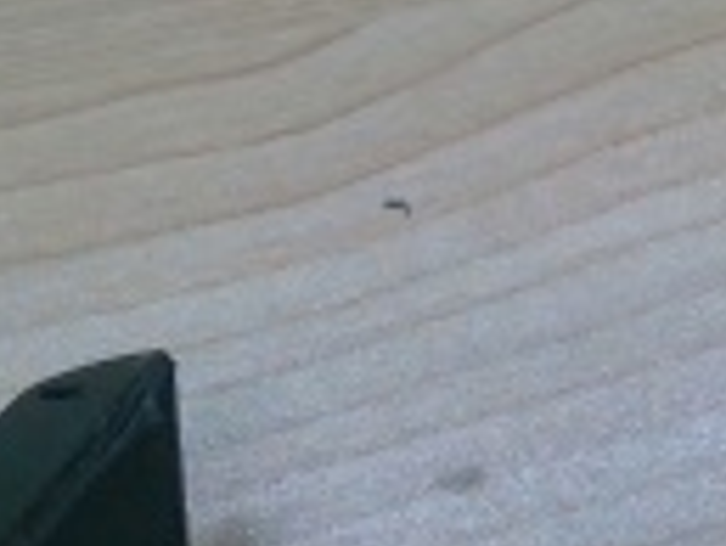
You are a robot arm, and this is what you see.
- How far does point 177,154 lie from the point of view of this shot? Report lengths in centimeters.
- 13.6cm.
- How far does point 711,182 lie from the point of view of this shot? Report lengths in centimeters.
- 12.9cm.
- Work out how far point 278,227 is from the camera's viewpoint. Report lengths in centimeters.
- 13.0cm.
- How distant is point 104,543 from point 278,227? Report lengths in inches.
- 2.2in.
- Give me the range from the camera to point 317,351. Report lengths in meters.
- 0.123m.
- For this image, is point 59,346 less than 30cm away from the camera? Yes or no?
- Yes.
